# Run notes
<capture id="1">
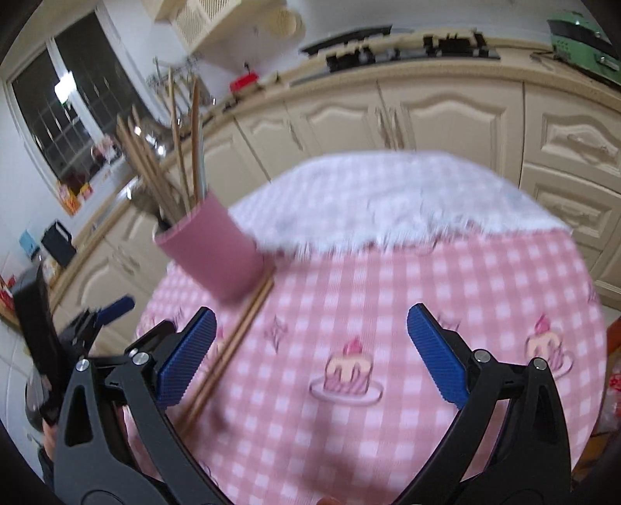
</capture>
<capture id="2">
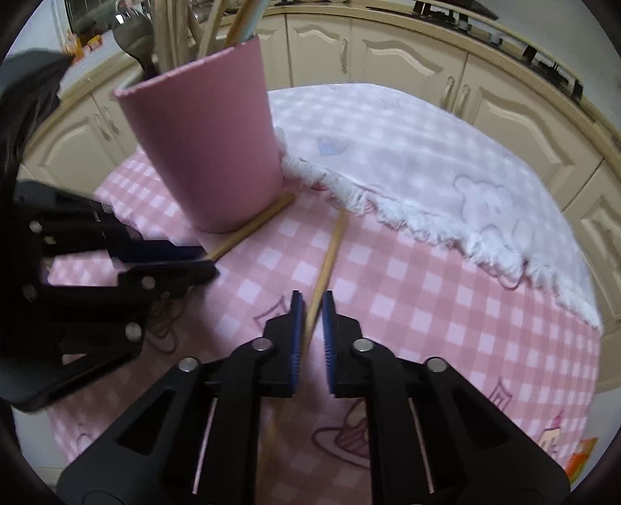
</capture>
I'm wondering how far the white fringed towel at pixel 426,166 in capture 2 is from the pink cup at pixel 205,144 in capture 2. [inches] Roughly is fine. That's roughly 6 inches.
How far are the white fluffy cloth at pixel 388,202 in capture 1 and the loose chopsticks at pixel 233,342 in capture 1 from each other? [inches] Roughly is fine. About 9 inches apart.
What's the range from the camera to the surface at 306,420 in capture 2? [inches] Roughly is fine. 4 inches from the camera.
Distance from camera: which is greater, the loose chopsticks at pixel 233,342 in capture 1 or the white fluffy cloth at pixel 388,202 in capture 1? The white fluffy cloth.
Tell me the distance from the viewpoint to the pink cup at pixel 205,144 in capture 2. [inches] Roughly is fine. Estimated at 4 inches.
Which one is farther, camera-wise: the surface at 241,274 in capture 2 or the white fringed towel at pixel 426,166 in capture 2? The white fringed towel at pixel 426,166 in capture 2 lies farther out.
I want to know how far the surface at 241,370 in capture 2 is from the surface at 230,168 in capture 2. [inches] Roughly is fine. Around 4 inches, point to point.
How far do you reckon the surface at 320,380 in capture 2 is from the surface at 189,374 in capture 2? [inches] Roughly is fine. Roughly 3 inches.
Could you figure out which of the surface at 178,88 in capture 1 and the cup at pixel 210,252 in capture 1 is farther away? The surface at 178,88 in capture 1.
